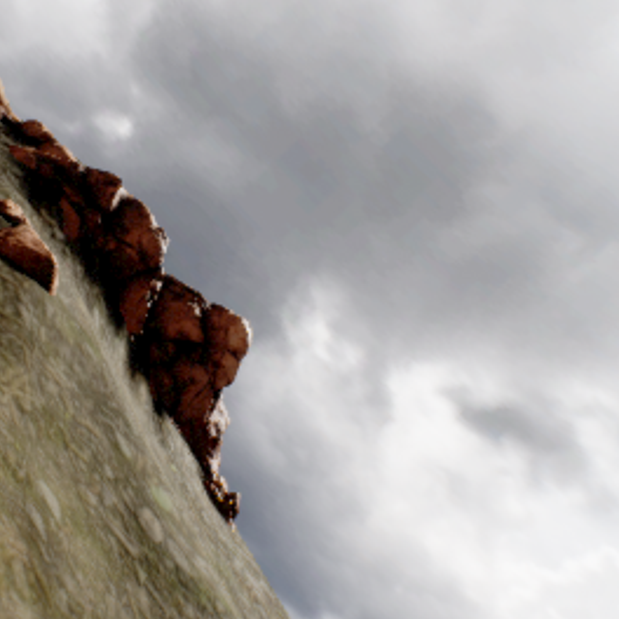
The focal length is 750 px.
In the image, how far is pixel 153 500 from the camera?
2590cm

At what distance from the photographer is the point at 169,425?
42517 millimetres

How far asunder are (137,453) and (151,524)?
137 inches

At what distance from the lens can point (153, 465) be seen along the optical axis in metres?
27.9

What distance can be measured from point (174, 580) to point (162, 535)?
169 centimetres

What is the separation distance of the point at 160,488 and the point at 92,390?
4389 millimetres

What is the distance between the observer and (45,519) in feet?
58.3

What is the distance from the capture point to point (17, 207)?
28903mm

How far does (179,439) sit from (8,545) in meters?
28.4

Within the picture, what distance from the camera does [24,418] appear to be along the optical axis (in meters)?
20.1

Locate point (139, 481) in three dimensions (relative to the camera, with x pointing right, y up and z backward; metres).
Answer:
(-6.04, -5.88, -25.70)

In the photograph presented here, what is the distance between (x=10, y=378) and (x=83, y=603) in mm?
6722

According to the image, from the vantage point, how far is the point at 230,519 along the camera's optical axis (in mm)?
44585

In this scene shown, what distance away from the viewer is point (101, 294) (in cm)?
3594

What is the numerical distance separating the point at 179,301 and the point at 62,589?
103ft

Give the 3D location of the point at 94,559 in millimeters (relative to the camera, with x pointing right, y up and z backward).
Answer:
(-5715, -6453, -19360)

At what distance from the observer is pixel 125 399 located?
30.6m

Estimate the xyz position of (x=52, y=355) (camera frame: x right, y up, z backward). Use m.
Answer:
(-8.73, -1.52, -24.20)
